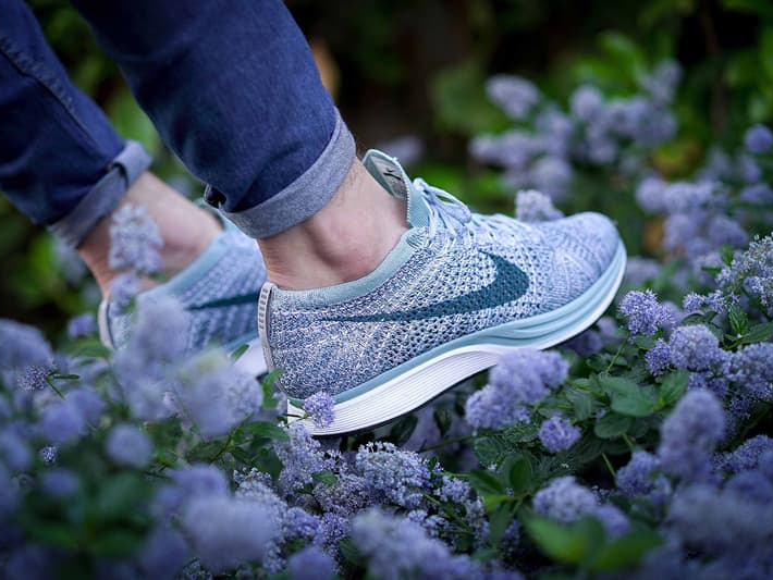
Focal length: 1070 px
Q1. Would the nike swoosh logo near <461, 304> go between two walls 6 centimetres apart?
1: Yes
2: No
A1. 1

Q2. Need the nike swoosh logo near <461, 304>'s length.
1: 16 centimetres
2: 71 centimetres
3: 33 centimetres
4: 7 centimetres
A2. 1

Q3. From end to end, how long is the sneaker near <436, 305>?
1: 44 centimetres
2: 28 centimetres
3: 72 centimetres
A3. 2

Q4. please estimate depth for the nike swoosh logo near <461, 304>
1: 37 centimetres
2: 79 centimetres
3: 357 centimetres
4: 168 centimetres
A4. 2

